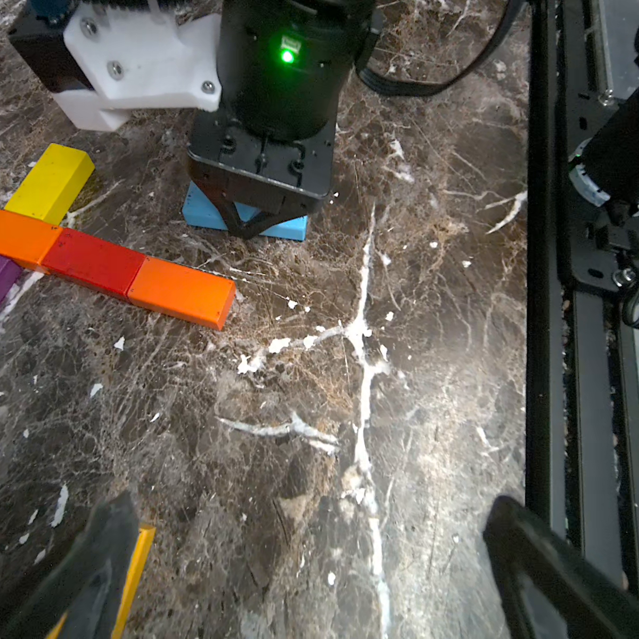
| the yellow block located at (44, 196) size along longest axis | 5.8 cm. |
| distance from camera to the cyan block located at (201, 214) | 25.0 cm. |
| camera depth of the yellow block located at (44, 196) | 24.8 cm. |
